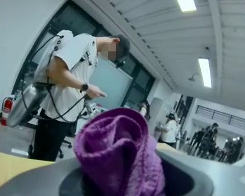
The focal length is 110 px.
In camera coordinates, the point at (136, 88) has a depth of 3.43 m.
The point at (131, 99) appears at a camera distance of 3.41 m.
Seen from the camera, the point at (208, 60) lies at a depth of 1.51 m.
Of the point at (213, 68) and the point at (154, 94), the more remote from the camera is the point at (154, 94).
The camera sees the point at (177, 43) at a depth of 2.04 m.
